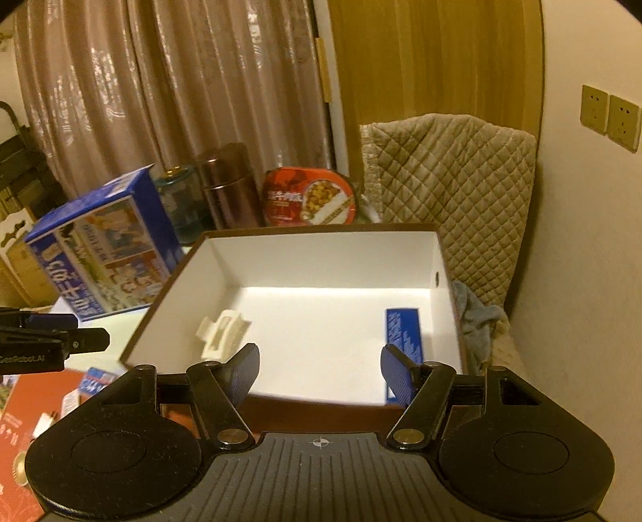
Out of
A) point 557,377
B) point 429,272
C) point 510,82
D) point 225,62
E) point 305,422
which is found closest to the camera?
point 305,422

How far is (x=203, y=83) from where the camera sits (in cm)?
116.6

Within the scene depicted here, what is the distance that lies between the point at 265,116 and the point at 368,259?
3.757ft

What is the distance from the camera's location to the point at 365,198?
612 mm

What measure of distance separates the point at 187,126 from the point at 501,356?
1.574m

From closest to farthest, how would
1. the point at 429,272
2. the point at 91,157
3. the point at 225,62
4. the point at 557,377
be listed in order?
the point at 429,272
the point at 557,377
the point at 225,62
the point at 91,157

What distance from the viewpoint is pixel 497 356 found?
659 mm

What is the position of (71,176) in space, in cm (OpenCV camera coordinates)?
(-158.2, -64.8, 134.4)

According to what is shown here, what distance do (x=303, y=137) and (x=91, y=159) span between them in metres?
1.267

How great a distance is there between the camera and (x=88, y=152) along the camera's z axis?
1.256m

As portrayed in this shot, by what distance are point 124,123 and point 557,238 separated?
1.894m

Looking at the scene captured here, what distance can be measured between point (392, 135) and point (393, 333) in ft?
1.313

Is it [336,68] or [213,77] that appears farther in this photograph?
[213,77]

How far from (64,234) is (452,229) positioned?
2.561 ft

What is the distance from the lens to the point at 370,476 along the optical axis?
0.150 ft

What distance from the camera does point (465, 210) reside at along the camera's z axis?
0.610m

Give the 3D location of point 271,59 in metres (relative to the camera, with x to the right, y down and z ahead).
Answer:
(-0.214, -0.965, 1.063)

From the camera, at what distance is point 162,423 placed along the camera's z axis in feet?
0.185

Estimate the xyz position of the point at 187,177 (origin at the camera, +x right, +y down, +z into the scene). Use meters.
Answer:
(-0.272, -0.206, 0.553)

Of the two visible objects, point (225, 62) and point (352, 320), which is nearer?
point (352, 320)

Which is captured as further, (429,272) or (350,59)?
(350,59)

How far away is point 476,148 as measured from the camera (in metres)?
0.529

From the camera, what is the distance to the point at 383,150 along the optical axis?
1.773 ft
